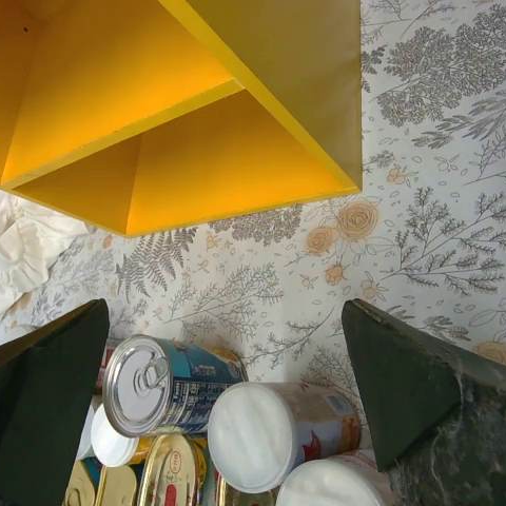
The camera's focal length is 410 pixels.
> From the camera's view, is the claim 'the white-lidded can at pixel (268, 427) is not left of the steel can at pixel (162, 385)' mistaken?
no
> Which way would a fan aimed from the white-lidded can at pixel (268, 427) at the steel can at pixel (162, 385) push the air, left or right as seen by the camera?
left
